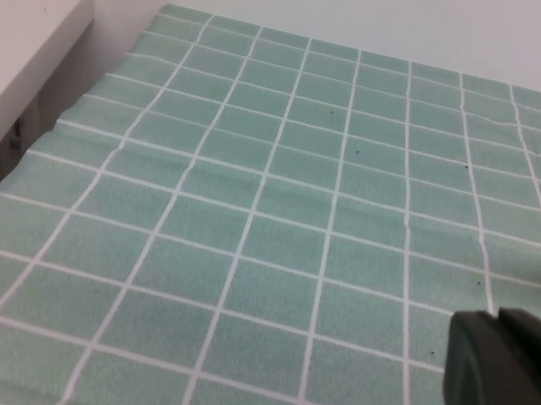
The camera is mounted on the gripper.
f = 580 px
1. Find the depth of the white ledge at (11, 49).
45.7 centimeters or so.
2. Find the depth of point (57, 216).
33.0 centimeters or so.
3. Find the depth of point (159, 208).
34.9 centimeters or so.
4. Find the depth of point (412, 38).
55.7 centimeters or so.
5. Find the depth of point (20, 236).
31.4 centimeters or so.
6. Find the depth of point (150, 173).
37.3 centimeters or so.
